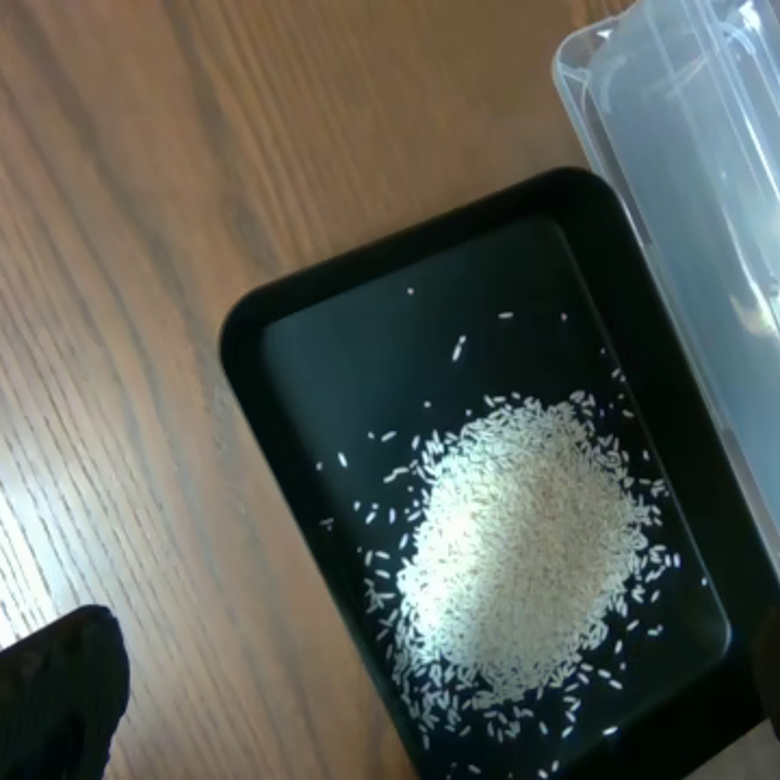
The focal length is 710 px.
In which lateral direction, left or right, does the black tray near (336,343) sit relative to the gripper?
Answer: left
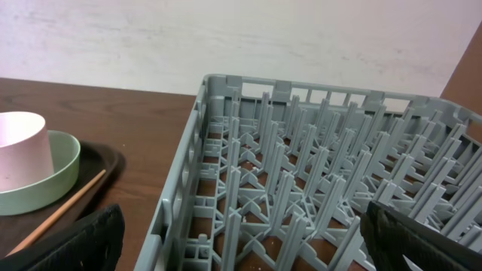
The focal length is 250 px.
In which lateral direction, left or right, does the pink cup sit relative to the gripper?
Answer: left
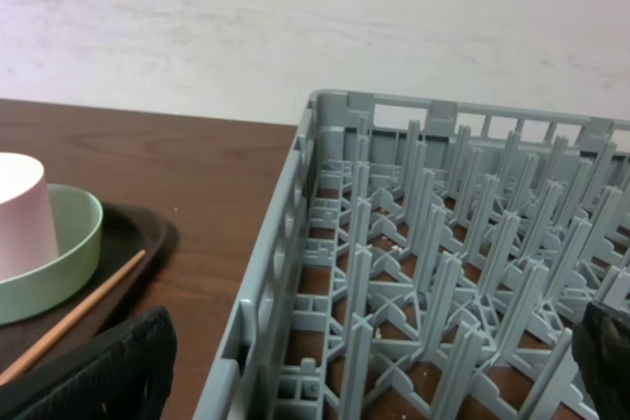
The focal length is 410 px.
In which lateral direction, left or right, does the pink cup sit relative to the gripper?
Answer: left
